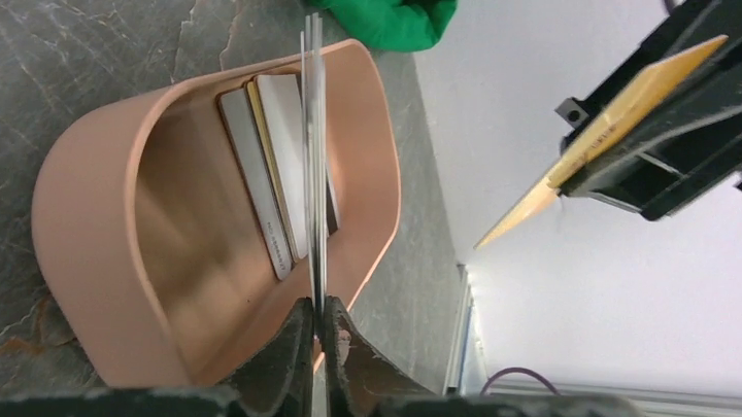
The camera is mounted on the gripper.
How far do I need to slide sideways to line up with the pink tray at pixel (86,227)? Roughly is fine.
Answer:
left 5 centimeters
